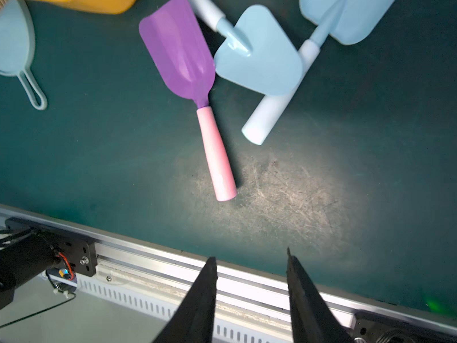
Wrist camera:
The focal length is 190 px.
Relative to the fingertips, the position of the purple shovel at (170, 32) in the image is higher.
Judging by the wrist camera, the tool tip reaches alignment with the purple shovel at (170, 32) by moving up.
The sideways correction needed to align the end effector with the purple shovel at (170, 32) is 0.082 meters to the left.
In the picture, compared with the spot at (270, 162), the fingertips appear lower.
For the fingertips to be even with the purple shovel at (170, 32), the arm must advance 0.172 meters.
